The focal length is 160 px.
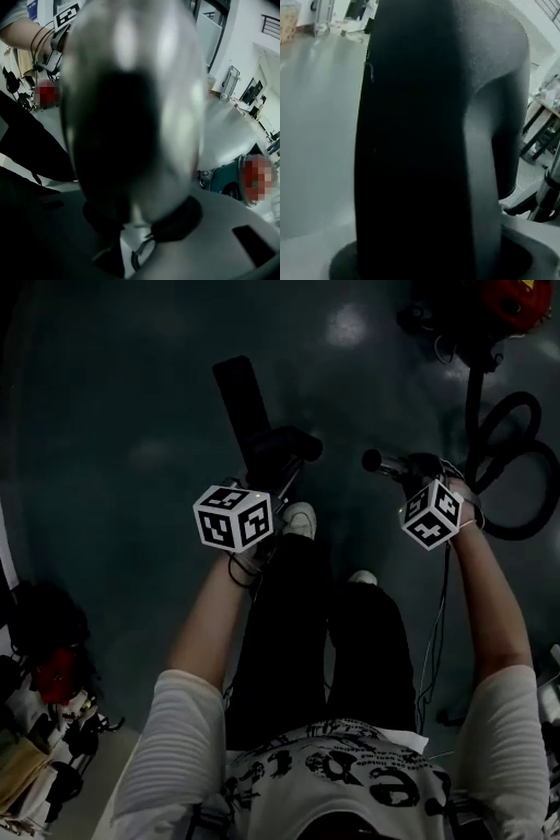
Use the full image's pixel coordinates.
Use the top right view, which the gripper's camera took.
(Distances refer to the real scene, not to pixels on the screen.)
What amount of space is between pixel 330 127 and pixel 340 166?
29.8 cm

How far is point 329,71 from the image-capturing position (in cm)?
144.2

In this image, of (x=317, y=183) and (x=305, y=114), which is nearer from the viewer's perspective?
(x=317, y=183)

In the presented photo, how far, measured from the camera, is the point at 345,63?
1.798 metres

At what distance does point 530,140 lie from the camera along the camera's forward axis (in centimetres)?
184.8

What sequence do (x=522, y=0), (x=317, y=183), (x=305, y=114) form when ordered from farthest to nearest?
(x=522, y=0) → (x=305, y=114) → (x=317, y=183)

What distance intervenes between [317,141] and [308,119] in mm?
199

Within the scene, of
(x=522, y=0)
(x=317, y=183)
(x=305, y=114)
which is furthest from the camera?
(x=522, y=0)

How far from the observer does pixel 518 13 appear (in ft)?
8.942

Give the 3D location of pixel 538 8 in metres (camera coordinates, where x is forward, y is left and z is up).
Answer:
(2.504, -2.749, 3.206)

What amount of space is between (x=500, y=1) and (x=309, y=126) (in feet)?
14.535

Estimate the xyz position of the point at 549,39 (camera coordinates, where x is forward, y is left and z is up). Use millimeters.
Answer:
(2999, -3377, 2701)

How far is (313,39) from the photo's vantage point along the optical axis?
6.541ft

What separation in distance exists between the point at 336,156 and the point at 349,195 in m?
0.228

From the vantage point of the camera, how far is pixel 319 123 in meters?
0.888

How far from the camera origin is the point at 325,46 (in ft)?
6.490

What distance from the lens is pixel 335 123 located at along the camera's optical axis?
0.950m

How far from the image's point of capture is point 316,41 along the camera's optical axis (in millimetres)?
1975

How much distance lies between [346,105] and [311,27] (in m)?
2.347

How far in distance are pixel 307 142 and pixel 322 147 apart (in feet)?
0.284

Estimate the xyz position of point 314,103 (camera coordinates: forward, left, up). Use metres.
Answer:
(0.996, 0.723, 0.240)
